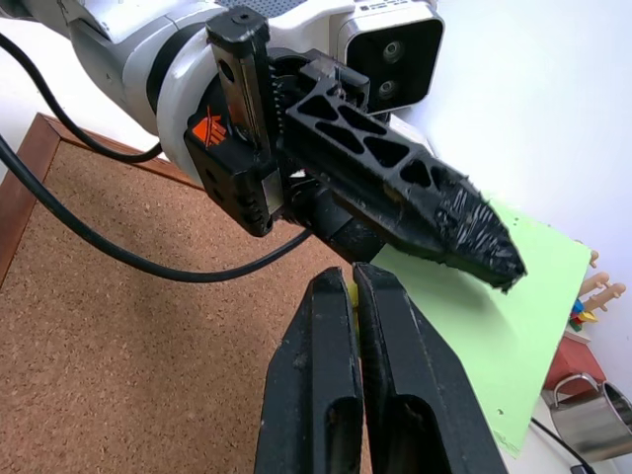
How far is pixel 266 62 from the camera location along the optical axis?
0.102 m

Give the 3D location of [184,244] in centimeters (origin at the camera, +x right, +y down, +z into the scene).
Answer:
(-8.6, 0.4, 26.5)

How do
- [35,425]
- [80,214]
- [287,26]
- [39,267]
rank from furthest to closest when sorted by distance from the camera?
[80,214]
[39,267]
[35,425]
[287,26]

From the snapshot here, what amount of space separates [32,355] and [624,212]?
2.271ft

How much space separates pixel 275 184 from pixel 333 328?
0.220ft

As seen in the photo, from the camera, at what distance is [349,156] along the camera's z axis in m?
0.102

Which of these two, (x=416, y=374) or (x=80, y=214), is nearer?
(x=416, y=374)

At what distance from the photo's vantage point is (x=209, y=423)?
0.202 m

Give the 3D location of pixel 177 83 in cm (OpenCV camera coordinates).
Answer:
(-4.2, -4.9, 12.1)

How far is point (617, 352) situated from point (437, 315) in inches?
22.18

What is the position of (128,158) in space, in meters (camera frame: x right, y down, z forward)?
(-0.119, -0.052, 0.254)

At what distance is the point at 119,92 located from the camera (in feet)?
0.504

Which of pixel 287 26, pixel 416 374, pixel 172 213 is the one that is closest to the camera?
pixel 416 374

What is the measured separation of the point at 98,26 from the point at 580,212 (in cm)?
67.1

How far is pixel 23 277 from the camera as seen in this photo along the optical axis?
0.191 metres

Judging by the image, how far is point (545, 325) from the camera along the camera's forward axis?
0.365ft

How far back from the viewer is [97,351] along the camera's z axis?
0.624 ft

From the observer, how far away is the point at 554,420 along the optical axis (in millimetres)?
451

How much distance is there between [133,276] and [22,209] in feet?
0.226

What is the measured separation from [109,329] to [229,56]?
0.529 ft

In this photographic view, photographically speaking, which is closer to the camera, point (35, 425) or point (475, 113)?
point (35, 425)

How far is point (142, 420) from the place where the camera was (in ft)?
0.602

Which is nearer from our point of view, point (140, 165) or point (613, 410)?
point (140, 165)
